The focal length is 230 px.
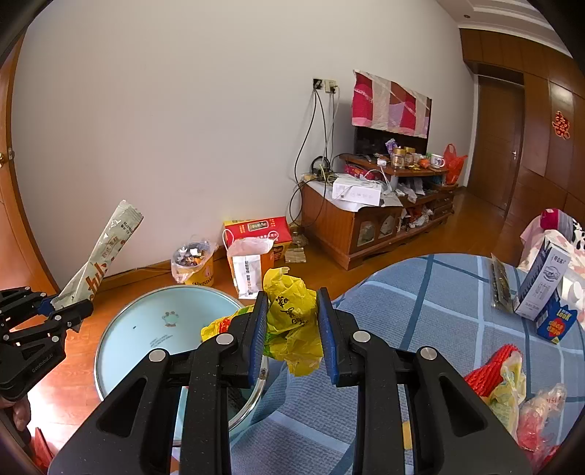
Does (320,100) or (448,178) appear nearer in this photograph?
(320,100)

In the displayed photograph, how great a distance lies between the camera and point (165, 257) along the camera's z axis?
3.942 feet

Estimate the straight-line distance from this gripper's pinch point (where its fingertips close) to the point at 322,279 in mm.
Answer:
1115

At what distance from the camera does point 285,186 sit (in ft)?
4.58

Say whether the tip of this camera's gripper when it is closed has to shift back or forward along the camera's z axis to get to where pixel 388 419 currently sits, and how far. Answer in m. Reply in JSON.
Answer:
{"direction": "back", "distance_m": 0.090}

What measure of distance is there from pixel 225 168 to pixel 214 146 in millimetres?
142

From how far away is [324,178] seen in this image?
127.5 centimetres

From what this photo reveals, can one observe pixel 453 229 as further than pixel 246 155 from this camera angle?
Yes

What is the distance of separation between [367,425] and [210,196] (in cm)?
127.6

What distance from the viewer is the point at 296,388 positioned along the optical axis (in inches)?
6.83

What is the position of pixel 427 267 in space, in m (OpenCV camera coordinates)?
(0.221, 0.044, 0.311)

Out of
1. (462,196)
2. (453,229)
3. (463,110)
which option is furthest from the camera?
(462,196)

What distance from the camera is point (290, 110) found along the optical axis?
1172 millimetres

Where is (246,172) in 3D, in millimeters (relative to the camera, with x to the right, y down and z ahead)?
(-244, -384, 1235)

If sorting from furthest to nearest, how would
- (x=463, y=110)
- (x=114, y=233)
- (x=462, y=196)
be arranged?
(x=462, y=196) → (x=463, y=110) → (x=114, y=233)

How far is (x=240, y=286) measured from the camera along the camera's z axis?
3.438 ft

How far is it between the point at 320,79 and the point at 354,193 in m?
0.80

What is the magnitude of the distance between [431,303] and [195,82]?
1263 millimetres

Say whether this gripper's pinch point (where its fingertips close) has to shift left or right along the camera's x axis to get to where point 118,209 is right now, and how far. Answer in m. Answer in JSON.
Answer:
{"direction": "left", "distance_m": 0.186}

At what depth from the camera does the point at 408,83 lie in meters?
1.47

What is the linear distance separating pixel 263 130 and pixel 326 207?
56.5 cm

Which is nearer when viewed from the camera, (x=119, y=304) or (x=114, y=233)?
(x=114, y=233)

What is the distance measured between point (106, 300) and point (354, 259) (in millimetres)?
1492

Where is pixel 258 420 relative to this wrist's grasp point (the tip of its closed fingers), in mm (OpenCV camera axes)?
(-30, 130, 29)

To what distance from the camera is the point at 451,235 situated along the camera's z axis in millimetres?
1655

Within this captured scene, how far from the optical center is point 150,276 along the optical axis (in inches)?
45.52

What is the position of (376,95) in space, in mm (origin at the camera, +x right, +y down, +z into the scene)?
(548, -916, 1139)
